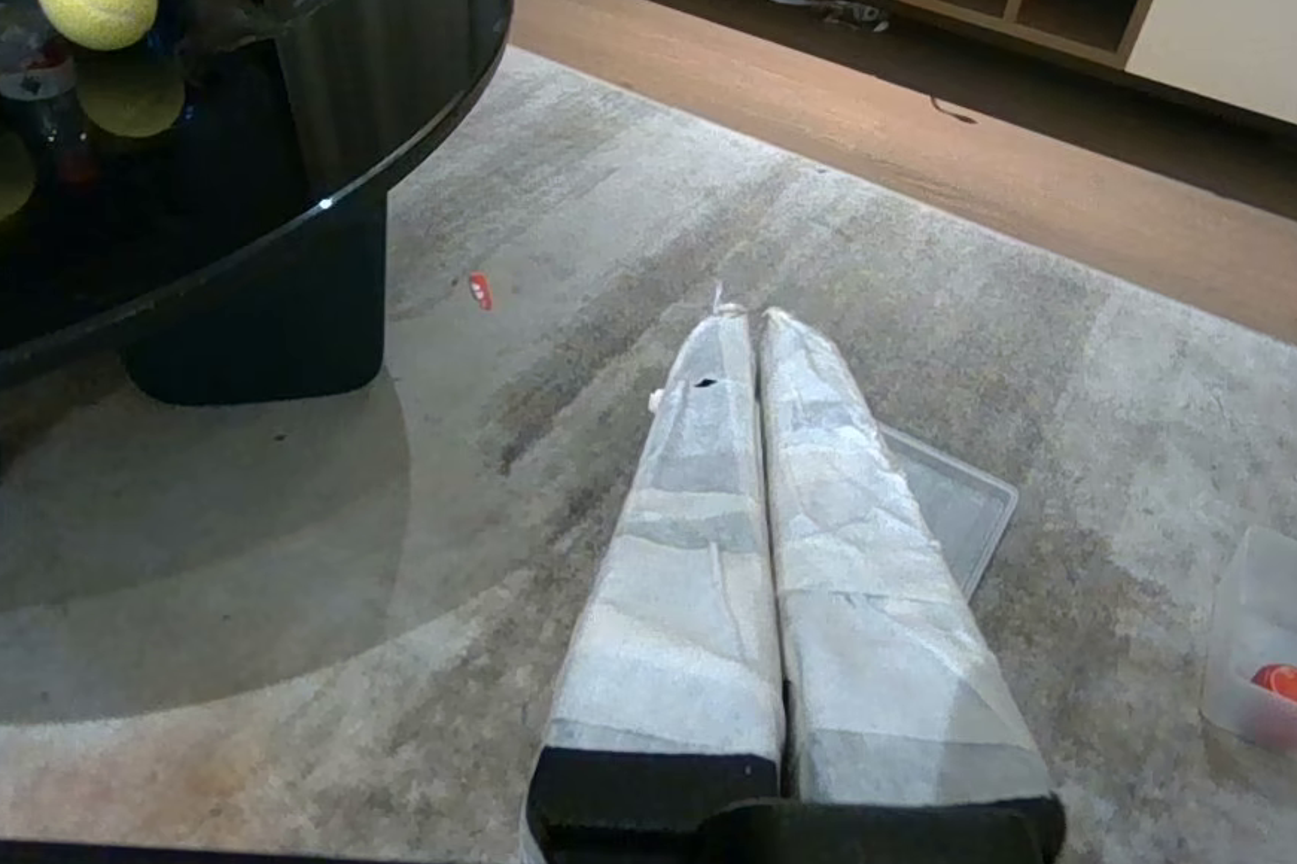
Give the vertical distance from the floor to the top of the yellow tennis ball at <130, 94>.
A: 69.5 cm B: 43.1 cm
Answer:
B
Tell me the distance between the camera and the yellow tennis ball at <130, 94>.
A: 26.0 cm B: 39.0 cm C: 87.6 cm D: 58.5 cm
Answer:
D
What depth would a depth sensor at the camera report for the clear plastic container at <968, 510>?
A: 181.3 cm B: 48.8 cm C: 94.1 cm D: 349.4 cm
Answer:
C
